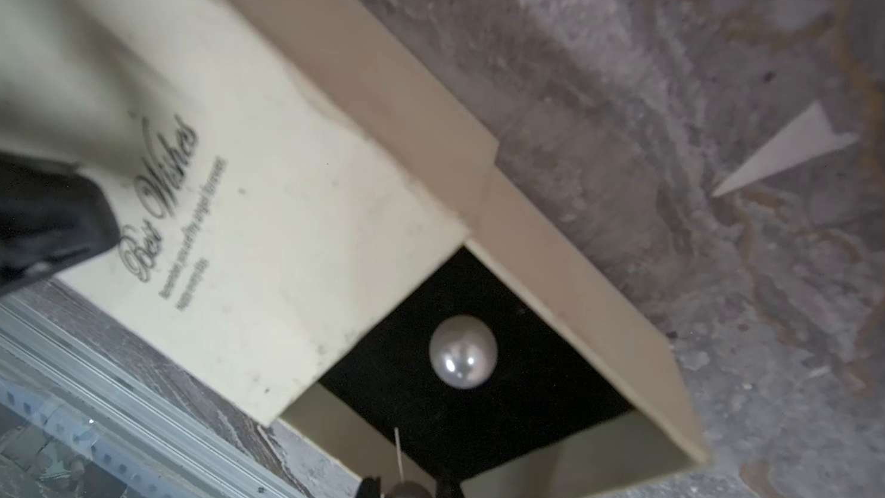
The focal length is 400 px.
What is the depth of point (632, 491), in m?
0.134
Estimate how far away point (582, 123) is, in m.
0.078
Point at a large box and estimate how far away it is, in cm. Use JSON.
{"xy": [178, 58], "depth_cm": 5.9}
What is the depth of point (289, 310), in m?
0.078
